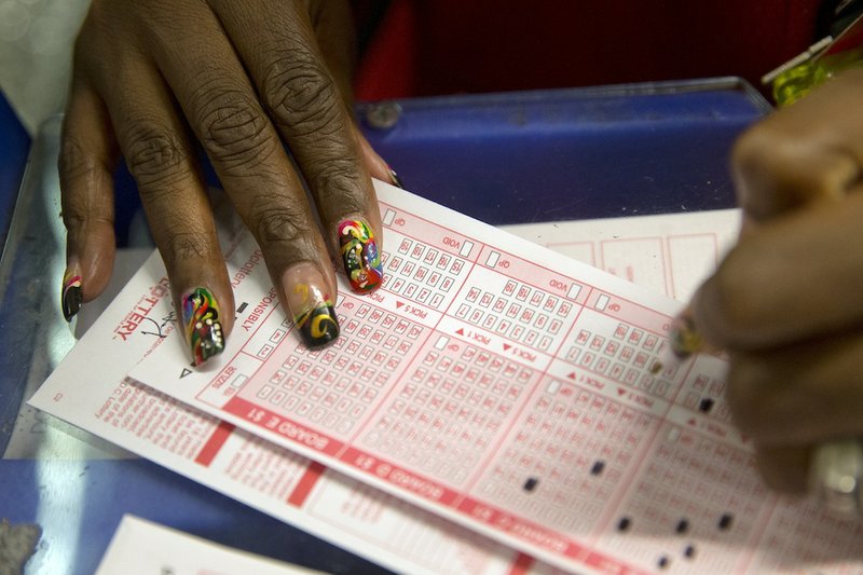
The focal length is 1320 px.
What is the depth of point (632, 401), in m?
0.28
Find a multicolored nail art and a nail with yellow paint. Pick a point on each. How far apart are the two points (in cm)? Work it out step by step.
Multicolored nail art: pixel (202, 325), depth ≈ 29.4 cm
Nail with yellow paint: pixel (311, 305), depth ≈ 29.5 cm
Difference in the image plane ≈ 2.4 cm
Depth difference = 29.5 - 29.4 = 0.1 cm
Distance = √(difference in the image plane² + depth difference²) = √(2.4² + 0.1²) = 2.4 cm
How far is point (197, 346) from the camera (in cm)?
29.1
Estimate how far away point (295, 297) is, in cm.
29.7
